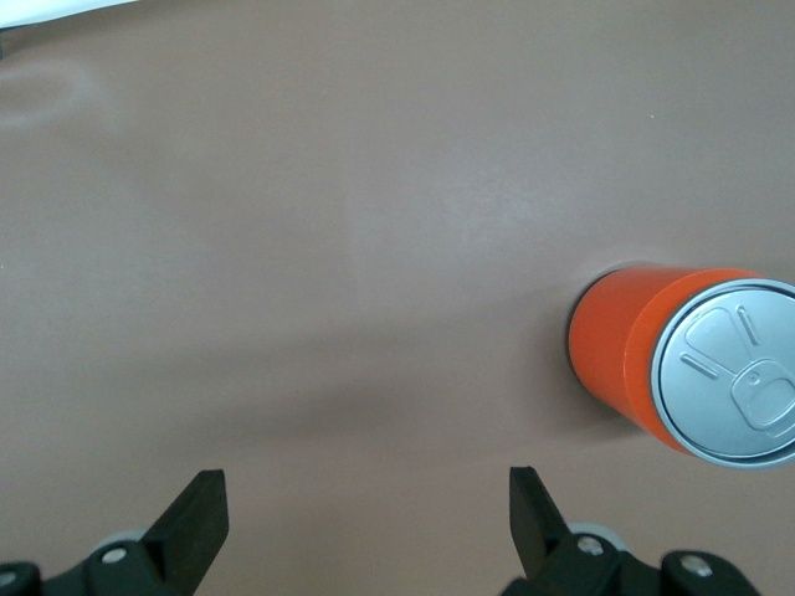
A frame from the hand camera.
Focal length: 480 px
With respect to the fingers, the can is located on the right.
Moving straight along its axis, the tool tip reaches the level of the can after 0.24 m.
